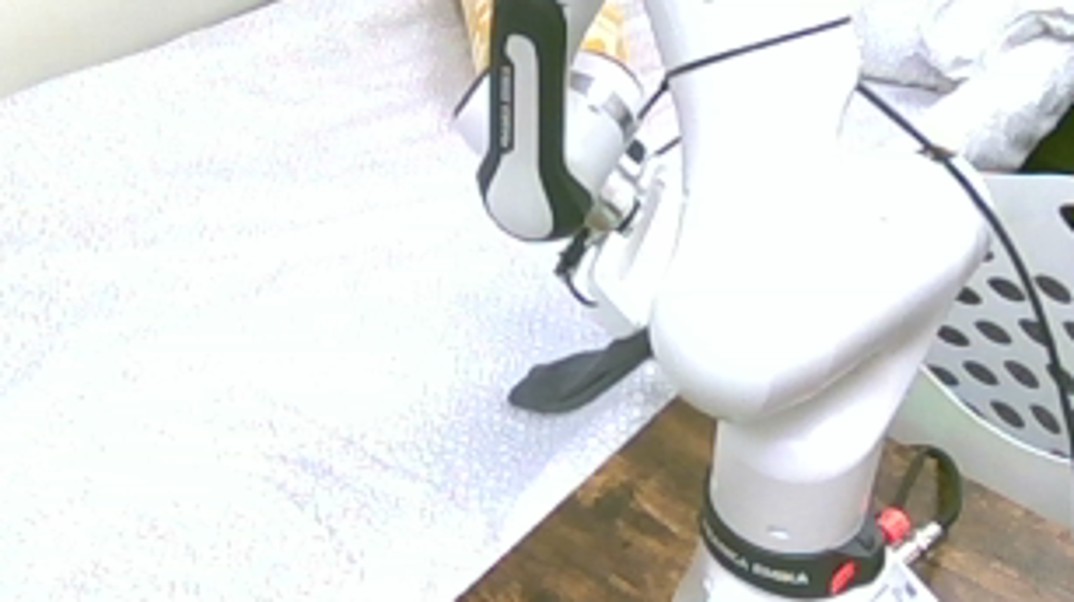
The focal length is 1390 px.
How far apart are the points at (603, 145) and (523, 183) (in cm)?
8.6
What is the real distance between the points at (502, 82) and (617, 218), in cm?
26.4
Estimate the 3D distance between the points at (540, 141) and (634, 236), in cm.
25.1
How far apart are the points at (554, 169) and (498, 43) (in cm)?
11.8
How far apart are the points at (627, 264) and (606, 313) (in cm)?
5.7
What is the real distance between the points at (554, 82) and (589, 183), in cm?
13.1
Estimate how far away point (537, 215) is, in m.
1.131
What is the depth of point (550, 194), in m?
1.115
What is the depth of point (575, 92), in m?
1.160
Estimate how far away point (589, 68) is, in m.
1.174
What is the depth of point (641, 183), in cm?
131.6
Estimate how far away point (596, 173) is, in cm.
115.2
